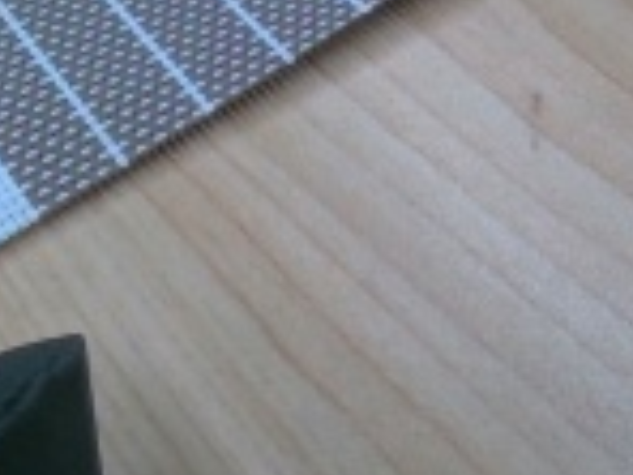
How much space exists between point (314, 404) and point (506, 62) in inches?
2.66

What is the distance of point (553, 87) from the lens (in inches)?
6.01

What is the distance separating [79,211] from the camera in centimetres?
15.1

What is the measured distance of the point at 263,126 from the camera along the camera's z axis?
6.12 inches

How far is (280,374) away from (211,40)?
2.54 inches

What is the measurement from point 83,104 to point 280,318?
0.05 m

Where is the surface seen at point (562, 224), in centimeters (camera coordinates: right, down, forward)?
(3.8, -0.2, 13.9)

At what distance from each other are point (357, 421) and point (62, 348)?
4.9cm

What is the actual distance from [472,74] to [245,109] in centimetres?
3.8

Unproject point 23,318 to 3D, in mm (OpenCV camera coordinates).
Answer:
(-43, 12, 143)

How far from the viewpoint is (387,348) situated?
0.13 m

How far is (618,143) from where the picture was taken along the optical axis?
0.14 metres

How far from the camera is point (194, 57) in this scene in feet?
0.54

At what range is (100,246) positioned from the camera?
5.81 inches

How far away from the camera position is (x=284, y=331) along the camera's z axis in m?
0.14

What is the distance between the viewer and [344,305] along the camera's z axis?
137mm

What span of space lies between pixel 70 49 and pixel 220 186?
0.04 meters

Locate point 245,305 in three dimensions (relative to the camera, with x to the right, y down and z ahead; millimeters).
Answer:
(-10, 10, 139)
